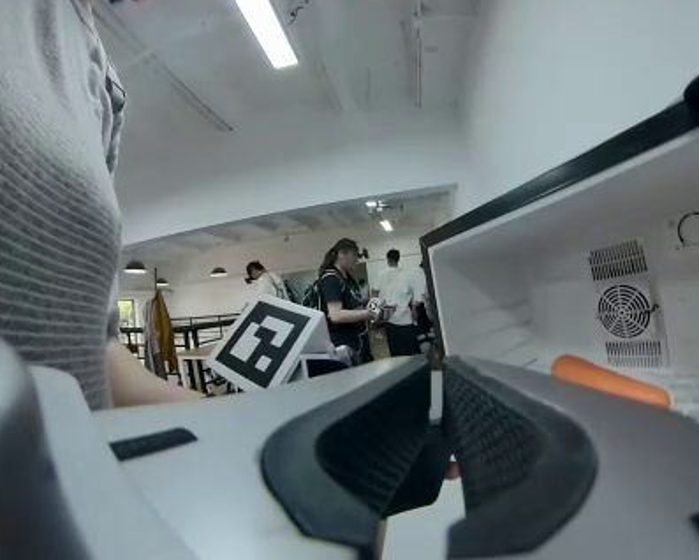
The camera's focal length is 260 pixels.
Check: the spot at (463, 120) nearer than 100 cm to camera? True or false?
false

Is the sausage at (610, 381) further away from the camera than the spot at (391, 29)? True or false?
false

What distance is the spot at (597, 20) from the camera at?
The camera is 39.0 cm from the spot at (597, 20).

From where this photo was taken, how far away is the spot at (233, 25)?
About 165.6 cm.

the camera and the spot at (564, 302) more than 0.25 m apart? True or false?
true

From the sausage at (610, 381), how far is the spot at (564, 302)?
roughly 20.6 cm

